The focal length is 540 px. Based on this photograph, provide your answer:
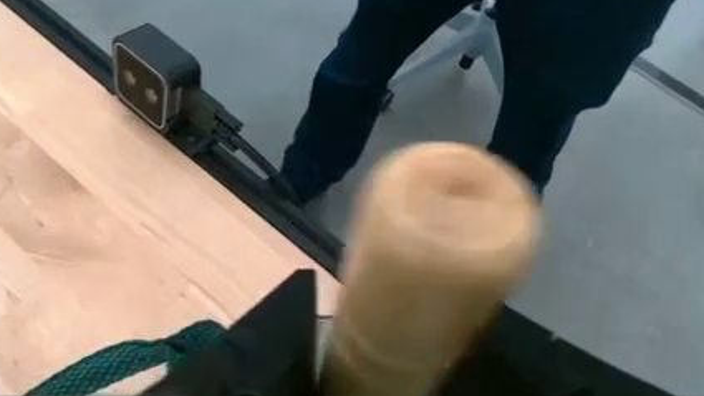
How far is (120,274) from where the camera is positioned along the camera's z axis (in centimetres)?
27.8

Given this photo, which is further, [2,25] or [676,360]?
[676,360]

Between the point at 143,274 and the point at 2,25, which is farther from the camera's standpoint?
the point at 2,25

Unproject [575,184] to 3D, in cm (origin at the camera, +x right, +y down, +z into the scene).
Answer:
(63.6, -3.7, 156.3)

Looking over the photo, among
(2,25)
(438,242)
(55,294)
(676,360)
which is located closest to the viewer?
(438,242)

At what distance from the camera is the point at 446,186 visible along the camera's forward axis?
0.065 metres

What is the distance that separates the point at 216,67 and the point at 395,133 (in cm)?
53.8

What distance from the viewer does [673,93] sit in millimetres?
1926

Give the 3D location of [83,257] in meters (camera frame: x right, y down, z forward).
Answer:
(-0.143, 0.032, 0.277)

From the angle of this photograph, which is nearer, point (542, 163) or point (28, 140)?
point (28, 140)

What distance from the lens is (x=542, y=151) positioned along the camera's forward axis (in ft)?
2.902

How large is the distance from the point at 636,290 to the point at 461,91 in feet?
2.430

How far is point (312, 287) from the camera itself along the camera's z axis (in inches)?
3.78

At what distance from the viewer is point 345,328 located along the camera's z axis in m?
0.080

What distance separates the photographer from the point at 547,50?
0.711 meters

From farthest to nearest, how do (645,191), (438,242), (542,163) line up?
(645,191)
(542,163)
(438,242)

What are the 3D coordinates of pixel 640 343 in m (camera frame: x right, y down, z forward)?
(0.698, 0.355, 1.327)

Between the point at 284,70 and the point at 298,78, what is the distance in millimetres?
53

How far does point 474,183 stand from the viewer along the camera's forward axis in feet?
0.216

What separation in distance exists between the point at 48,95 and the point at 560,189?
56.73 inches

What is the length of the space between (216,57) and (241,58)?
71mm

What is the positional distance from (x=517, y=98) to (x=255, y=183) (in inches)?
23.68

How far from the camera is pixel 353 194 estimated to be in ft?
4.315
